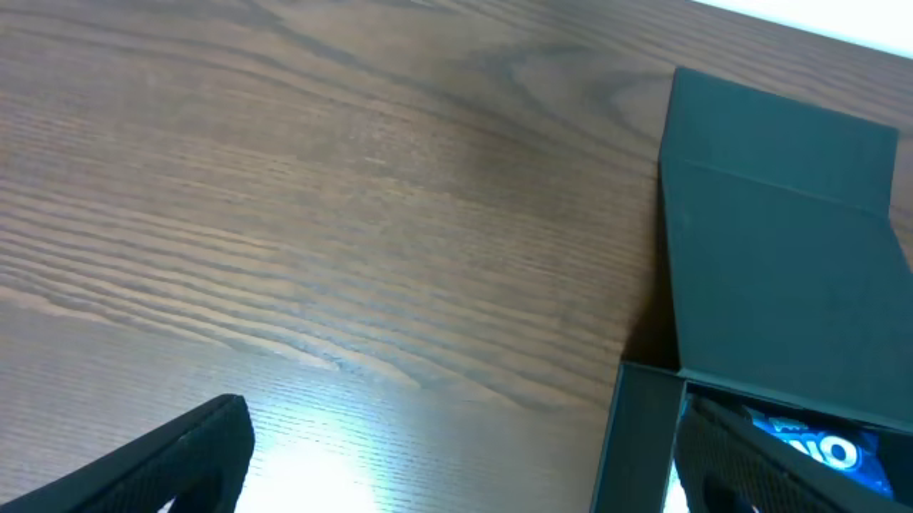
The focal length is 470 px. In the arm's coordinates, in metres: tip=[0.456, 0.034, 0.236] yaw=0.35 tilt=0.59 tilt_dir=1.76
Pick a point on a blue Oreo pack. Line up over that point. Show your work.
Blue Oreo pack: pixel (845, 455)
Going straight down, the gripper lands at: (422, 345)
Gap right in the picture ~ 0.283 m
Gap up in the picture ~ -0.069 m
Picture right, in the arm's axes = (cos(yaw), sin(yaw)) = (cos(0.35), sin(0.35)) = (0.939, 0.343)
Picture up, in the arm's axes = (-sin(yaw), cos(yaw)) = (-0.343, 0.939)
Move = gap right * picture right + gap up * picture up = 0.283 * (0.939, 0.343) + (-0.069) * (-0.343, 0.939) = (0.289, 0.032) m
New position = tip + move = (0.456, 0.034) + (0.289, 0.032) = (0.745, 0.066) m
Length of the move = sqrt(0.289**2 + 0.032**2) = 0.291 m
Lined up already (within 0.02 m)? 0.291 >= 0.02, so no
